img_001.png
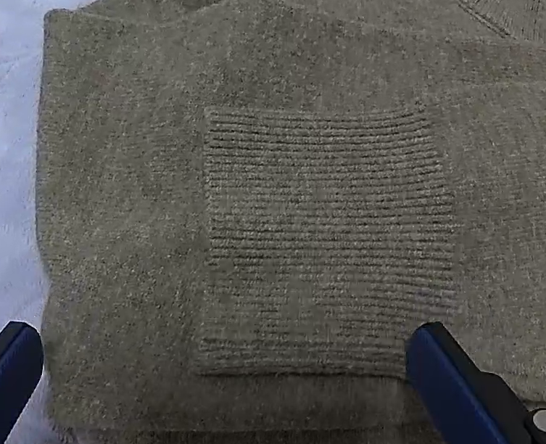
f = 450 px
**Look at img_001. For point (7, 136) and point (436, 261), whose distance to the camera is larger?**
Point (7, 136).

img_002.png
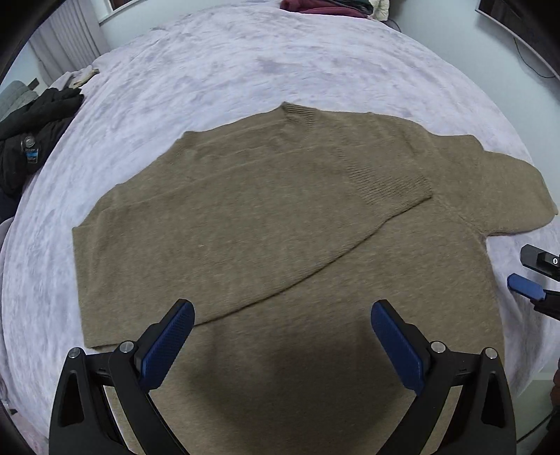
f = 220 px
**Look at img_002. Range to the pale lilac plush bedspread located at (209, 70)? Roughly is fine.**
Approx. 11 inches.

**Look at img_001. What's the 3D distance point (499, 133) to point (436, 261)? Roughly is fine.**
Approx. 2 inches.

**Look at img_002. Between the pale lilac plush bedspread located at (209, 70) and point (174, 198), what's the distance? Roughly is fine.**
Approx. 10 inches.

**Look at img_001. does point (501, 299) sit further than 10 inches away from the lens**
No.

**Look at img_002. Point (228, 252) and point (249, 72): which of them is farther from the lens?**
Point (249, 72).

